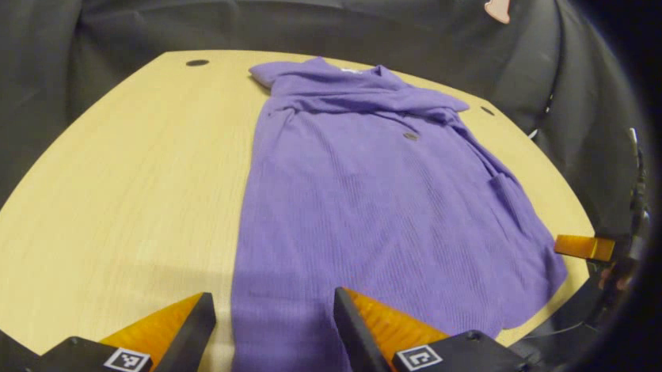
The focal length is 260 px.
The camera's distance to the spot at (146, 221) comes out to 173 mm.
Along the camera's viewing axis, the light wooden desk seen at (124, 199) is 182 mm out.
In this photo, of the spot at (168, 171) and the spot at (394, 60), the one closer to the camera is the spot at (168, 171).
The z-distance from the camera to the spot at (68, 276) is 107 mm.
The photo places the spot at (313, 217) at a depth of 223 mm.
The estimated depth of the spot at (199, 308) from the camera is 108 mm.
The distance between the lens and the spot at (268, 0) is 528 mm.
The segment joining the spot at (68, 276) and the light wooden desk seen at (124, 199) has a length of 106 mm.
